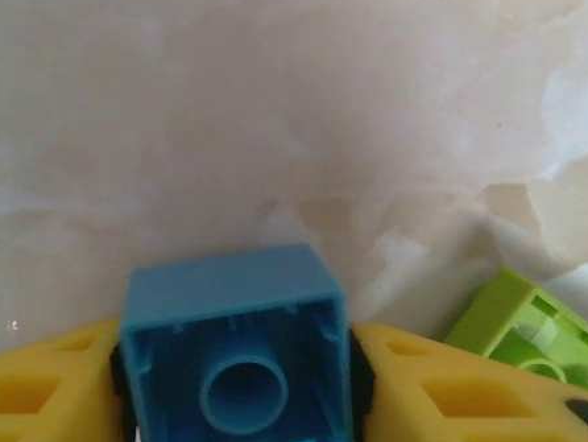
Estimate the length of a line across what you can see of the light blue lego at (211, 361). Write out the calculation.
Actual span ≈ 3.1 cm
Opposite edges: (126, 365), (347, 355)
Apparent span = √((347 − 126)² + (365 − 355)²) = 221 px
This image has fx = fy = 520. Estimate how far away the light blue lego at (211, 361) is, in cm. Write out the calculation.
Distance from the camera = focal length × actual span ÷ apparent span = 520 × 3.1 ÷ 221 = 7.3 cm
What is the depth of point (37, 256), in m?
0.091
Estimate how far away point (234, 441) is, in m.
0.078
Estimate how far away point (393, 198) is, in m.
0.097
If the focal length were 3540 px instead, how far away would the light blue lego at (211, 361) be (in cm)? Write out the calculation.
Distance from the camera = focal length × actual span ÷ apparent span = 3540 × 3.1 ÷ 221 = 49.7 cm
